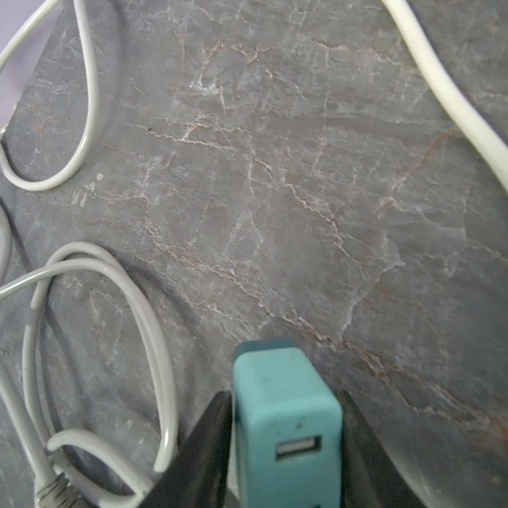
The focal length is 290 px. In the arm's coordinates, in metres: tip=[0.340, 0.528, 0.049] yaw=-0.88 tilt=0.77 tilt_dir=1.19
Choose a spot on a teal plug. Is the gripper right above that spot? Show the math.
Teal plug: pixel (285, 421)
Where the gripper would land: (277, 408)
Gap right in the image ~ 0.013 m
Gap up in the image ~ 0.006 m (measured in the arm's xy plane; from this camera angle, the point appears below the landing spot)
Image right, in the arm's axes = (cos(yaw), sin(yaw)) = (cos(-0.88), sin(-0.88)) = (0.637, -0.771)
Image up, in the arm's axes = (-sin(yaw), cos(yaw)) = (0.771, 0.637)
Move = gap right * image right + gap up * image up = 0.013 * (0.637, -0.771) + 0.006 * (0.771, 0.637) = (0.013, -0.006) m
New position = tip + move = (0.340, 0.528) + (0.013, -0.006) = (0.353, 0.522) m
Length of the move = sqrt(0.013**2 + (-0.006)**2) = 0.014 m
Lined up (within 0.02 m)? 0.014 < 0.02, so yes
